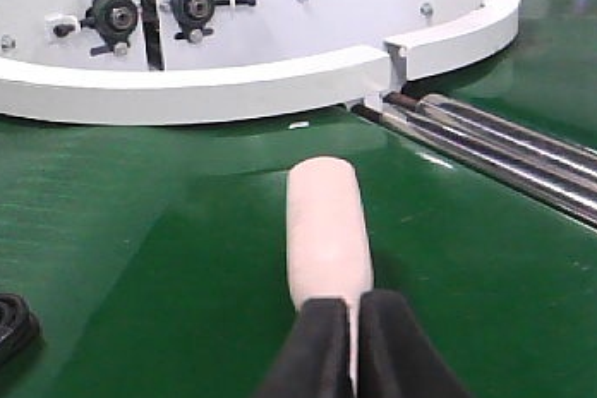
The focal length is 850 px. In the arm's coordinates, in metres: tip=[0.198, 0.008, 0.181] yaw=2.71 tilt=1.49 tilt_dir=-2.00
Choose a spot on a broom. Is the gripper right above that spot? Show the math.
Broom: pixel (325, 232)
Spot straight below the gripper: below the image
Error right in the image ≈ -0.009 m
Error up in the image ≈ 0.247 m
Image right, in the arm's axes = (cos(yaw), sin(yaw)) = (cos(2.71), sin(2.71)) = (-0.908, 0.418)
Image up, in the arm's axes = (-sin(yaw), cos(yaw)) = (-0.418, -0.908)
Move = error right · image right + error up · image up = -0.009 · (-0.908, 0.418) + 0.247 · (-0.418, -0.908) = (-0.095, -0.228) m
New position = tip + move = (0.198, 0.008) + (-0.095, -0.228) = (0.103, -0.220) m
Distance to move = √((-0.095)² + (-0.228)²) = 0.247 m
Lined up (within 0.02 m)? 0.247 ≥ 0.02, so no
